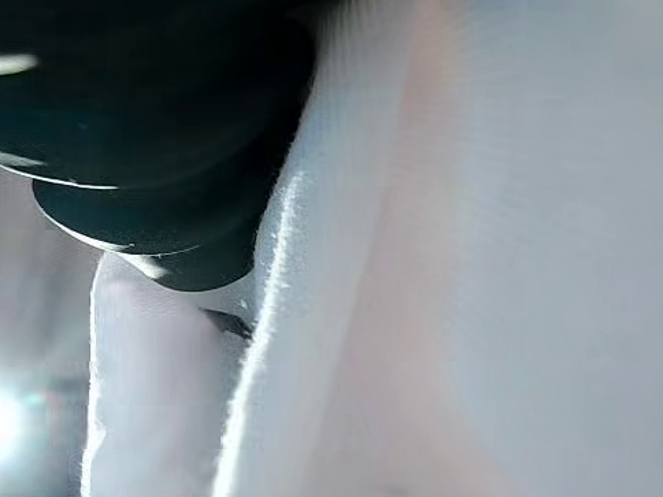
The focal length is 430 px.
In this picture, how far from the camera is the point at (604, 370)? Reply in plain English.
Answer: Depth: 0.07 metres.
Could you tell me how far apart the point at (644, 143) and the point at (334, 366) really are? Reply in plain English.
Answer: Roughly 0.06 metres in a straight line.
I'm checking: the point at (533, 133) further than 0.029 metres from the camera?
Answer: yes
The point at (334, 366) — depth? Reply in plain English.
Answer: Roughly 0.07 metres.
What is the Euclidean distance between the point at (604, 370) and the point at (533, 133)? Reply in plain English.
Answer: Roughly 0.04 metres in a straight line.
